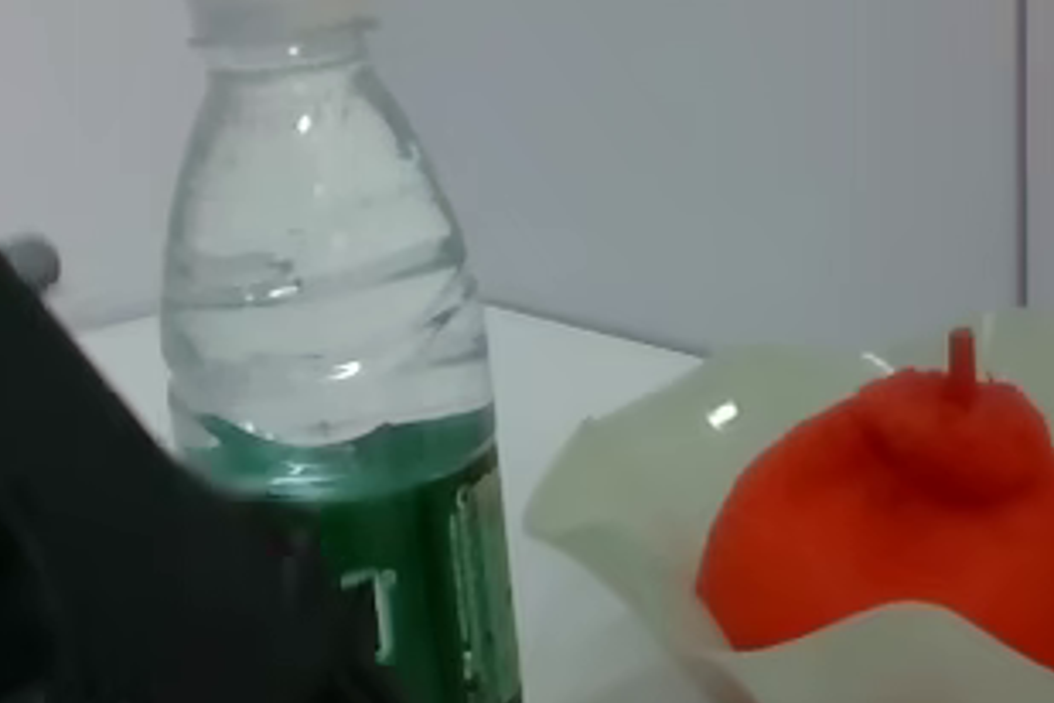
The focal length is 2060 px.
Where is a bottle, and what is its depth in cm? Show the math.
Pixel: (322, 319)
Opposite edges: (171, 412), (490, 375)
Span in pixels = √((490 - 171)² + (412 - 375)²) = 321 px
Actual span ≈ 5.9 cm
Distance = focal length × actual span / span in pixels = 2060 × 5.9 / 321 = 37.9 cm
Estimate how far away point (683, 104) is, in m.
0.72
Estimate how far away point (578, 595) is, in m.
0.54
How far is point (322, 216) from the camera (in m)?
0.36
